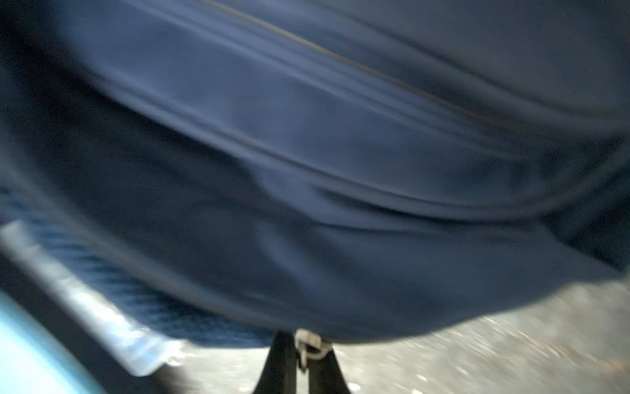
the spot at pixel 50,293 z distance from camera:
0.139 metres
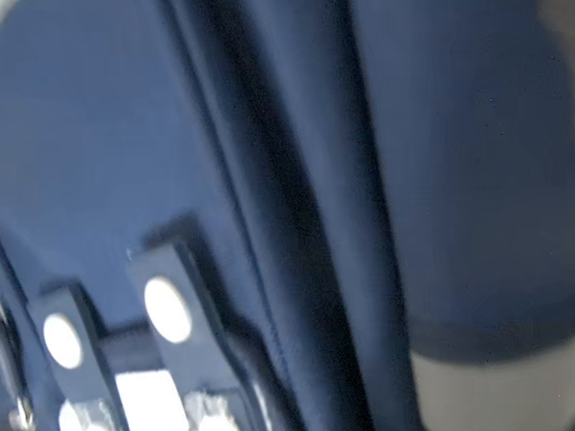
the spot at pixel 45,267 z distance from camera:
0.170 metres
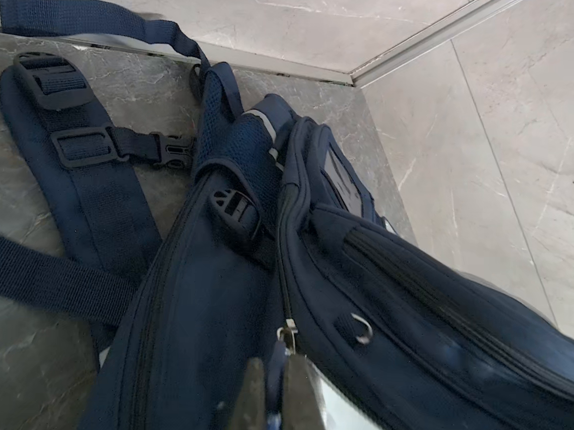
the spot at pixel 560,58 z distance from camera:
0.583 metres
